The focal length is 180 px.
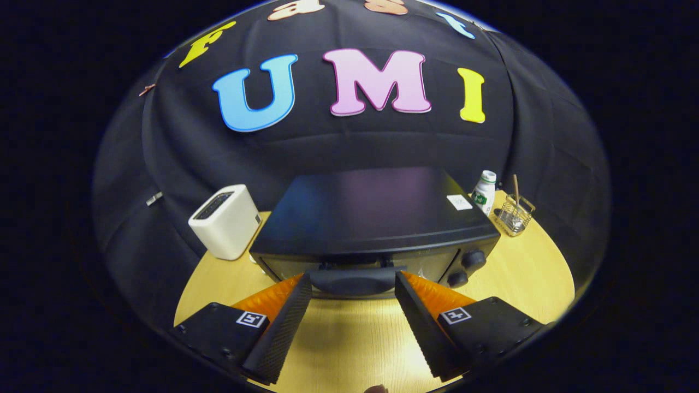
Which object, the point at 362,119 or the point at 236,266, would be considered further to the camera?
the point at 362,119

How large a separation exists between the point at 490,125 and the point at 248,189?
124.7cm

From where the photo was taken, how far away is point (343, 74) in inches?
18.99

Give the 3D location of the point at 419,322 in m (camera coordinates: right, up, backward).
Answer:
(0.039, -0.083, -0.079)

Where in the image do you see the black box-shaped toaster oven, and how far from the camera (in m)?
[371, 215], 0.228 m

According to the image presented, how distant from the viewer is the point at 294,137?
2.013 feet

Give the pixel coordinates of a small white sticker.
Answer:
[459, 202]

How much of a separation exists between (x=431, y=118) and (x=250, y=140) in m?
0.743

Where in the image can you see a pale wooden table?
[355, 338]

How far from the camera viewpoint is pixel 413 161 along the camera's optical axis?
725 mm

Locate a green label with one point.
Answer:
(480, 197)

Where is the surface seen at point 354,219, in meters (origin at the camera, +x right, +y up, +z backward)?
(0.000, -0.023, -0.224)

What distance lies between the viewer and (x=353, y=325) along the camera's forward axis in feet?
0.772

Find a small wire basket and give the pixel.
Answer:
[513,214]

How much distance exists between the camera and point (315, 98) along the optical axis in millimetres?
533

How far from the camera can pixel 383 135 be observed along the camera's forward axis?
25.43 inches

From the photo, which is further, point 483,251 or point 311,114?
point 311,114

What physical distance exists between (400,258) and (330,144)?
0.587 metres

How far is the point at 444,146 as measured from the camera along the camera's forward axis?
27.20 inches

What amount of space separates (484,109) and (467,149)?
0.273 metres

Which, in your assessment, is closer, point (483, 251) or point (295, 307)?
point (295, 307)

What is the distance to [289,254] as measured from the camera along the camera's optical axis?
182 mm
